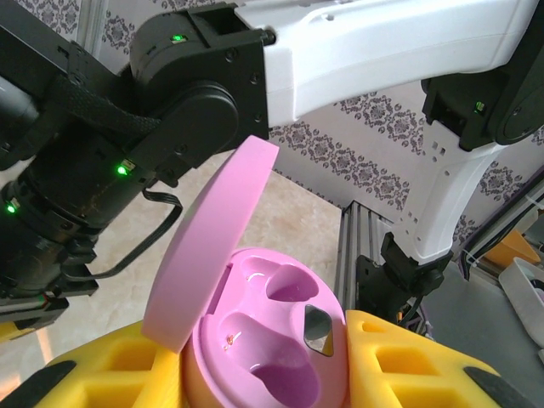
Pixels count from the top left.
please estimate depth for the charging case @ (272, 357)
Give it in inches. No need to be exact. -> 3
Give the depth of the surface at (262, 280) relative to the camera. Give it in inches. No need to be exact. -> 4
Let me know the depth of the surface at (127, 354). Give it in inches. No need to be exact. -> 3
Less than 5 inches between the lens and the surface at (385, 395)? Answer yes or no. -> yes
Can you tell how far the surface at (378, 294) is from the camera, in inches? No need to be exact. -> 20
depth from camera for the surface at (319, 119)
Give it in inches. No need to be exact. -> 29
